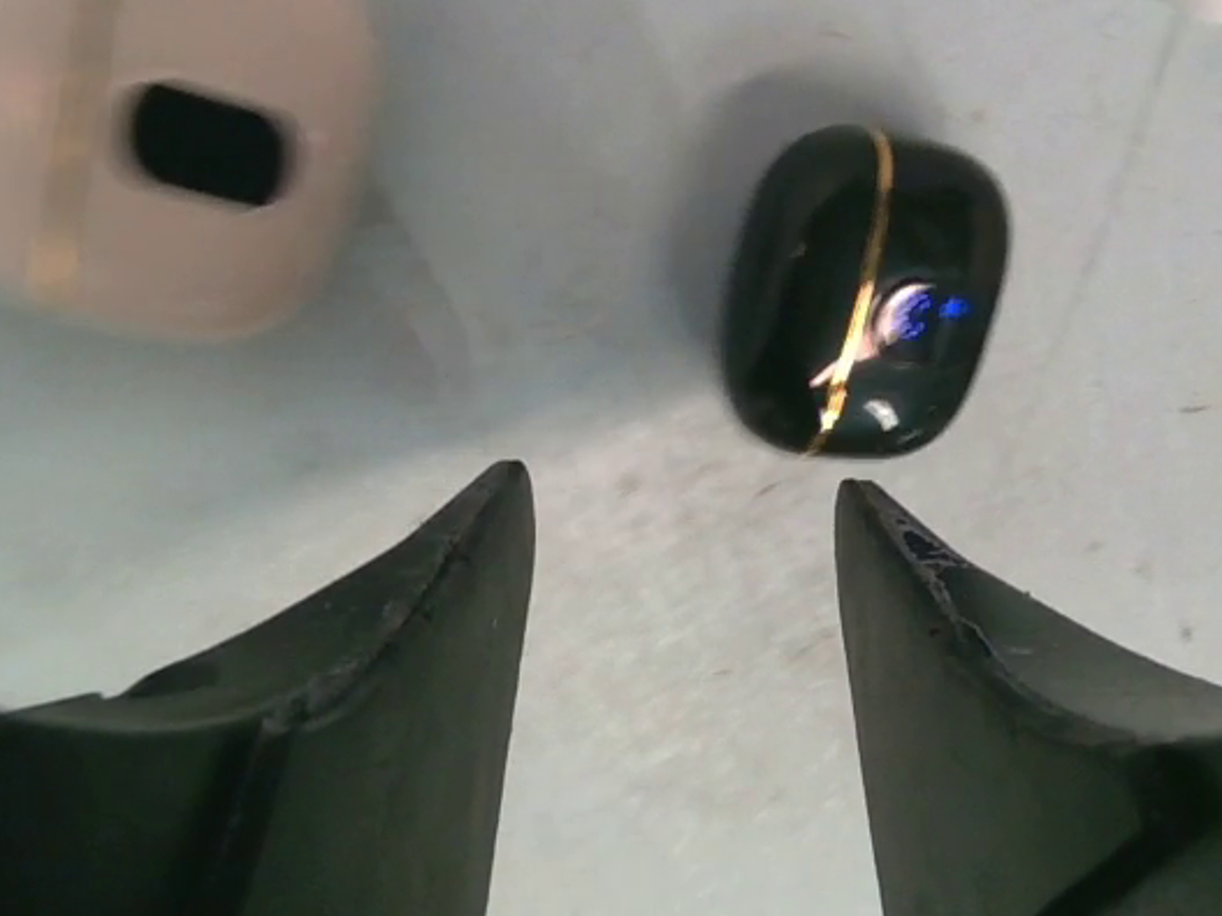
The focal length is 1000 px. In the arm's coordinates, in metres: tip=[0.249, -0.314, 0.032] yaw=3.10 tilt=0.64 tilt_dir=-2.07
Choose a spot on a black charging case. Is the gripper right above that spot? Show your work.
Black charging case: at (863, 295)
Going straight down, the gripper lands at: (633, 440)
Gap right in the image ≈ 0.030 m
Gap up in the image ≈ 0.028 m
Image right, in the arm's axes = (cos(yaw), sin(yaw)) = (cos(3.10), sin(3.10)) = (-0.999, 0.042)
Image up, in the arm's axes = (-sin(yaw), cos(yaw)) = (-0.042, -0.999)
Move = gap right × image right + gap up × image up = 0.030 × (-0.999, 0.042) + 0.028 × (-0.042, -0.999) = (-0.031, -0.027) m
Goal = tip + move = (0.249, -0.314) + (-0.031, -0.027) = (0.218, -0.341) m
Distance to move = √((-0.031)² + (-0.027)²) = 0.041 m
Lined up (within 0.02 m)? 0.041 ≥ 0.02, so no
